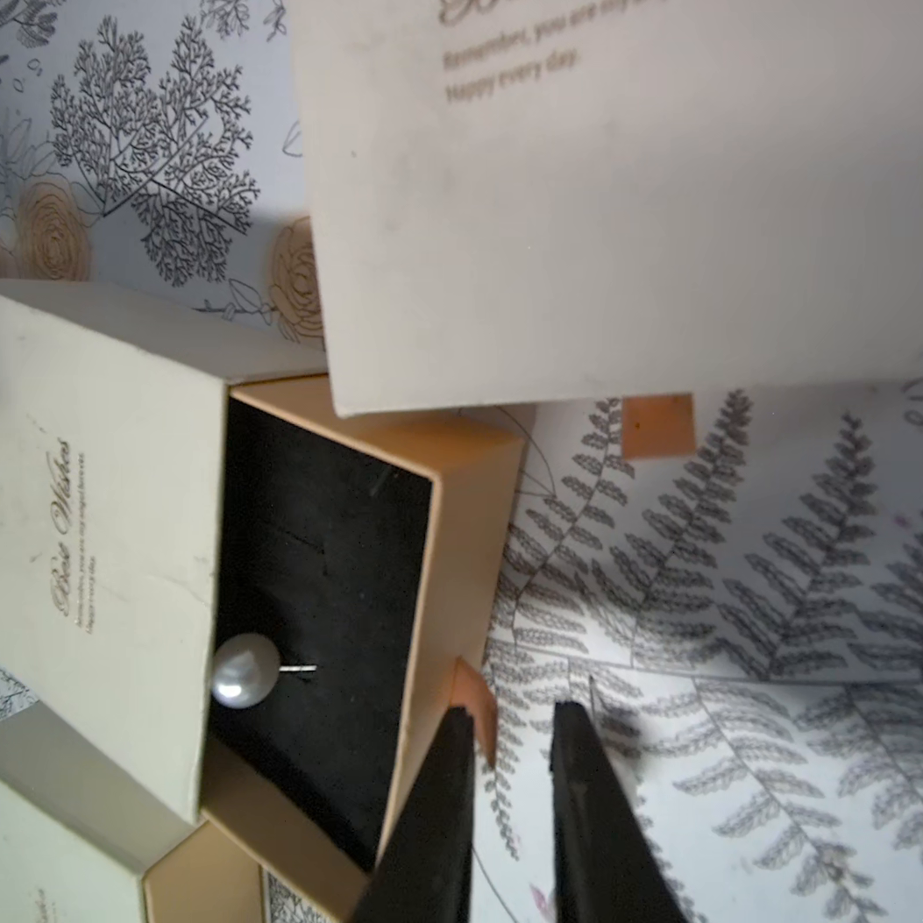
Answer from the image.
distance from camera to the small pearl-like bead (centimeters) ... 12
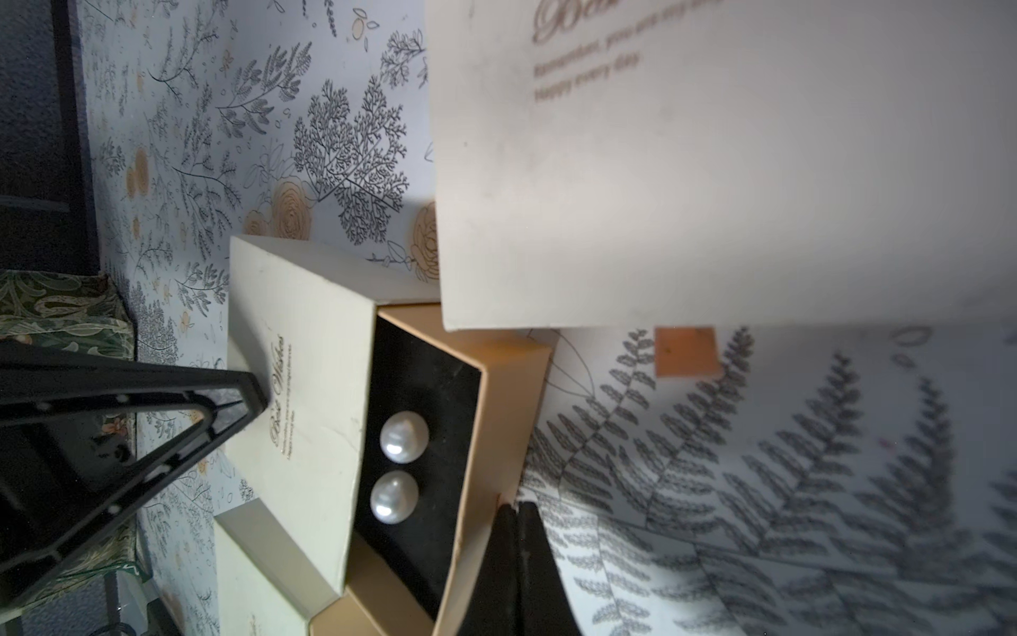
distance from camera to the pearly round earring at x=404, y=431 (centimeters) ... 11
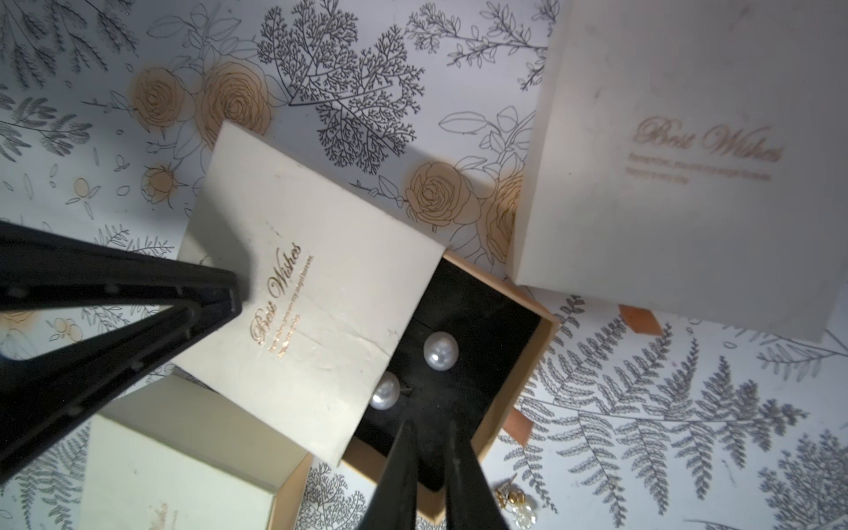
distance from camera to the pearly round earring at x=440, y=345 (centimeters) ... 12
